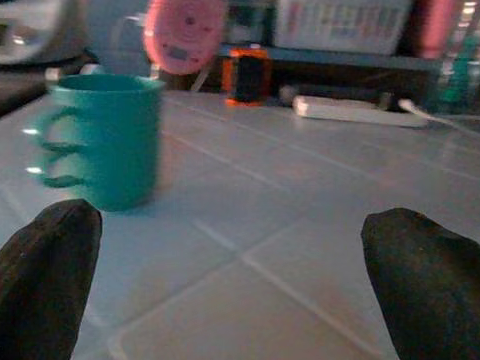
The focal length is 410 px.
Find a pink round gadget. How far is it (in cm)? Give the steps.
Pixel: (185, 14)
Edge pixels: (146, 17), (221, 35)
Apparent size = √((221 − 146)² + (35 − 17)²) = 77 px
Real size ≈ 12.9 cm
Distance from the camera = focal length × real size ÷ apparent size = 410 × 12.9 ÷ 77 = 68.7 cm
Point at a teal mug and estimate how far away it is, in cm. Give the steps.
Pixel: (99, 134)
Edge pixels: (34, 137), (158, 146)
Apparent size = √((158 − 34)² + (146 − 137)²) = 124 px
Real size ≈ 8.6 cm
Distance from the camera = focal length × real size ÷ apparent size = 410 × 8.6 ÷ 124 = 28.4 cm
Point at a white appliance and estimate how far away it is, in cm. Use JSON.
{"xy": [37, 27], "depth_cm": 80.4}
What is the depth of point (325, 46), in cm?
70.9
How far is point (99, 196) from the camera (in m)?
0.296
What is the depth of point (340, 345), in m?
0.200
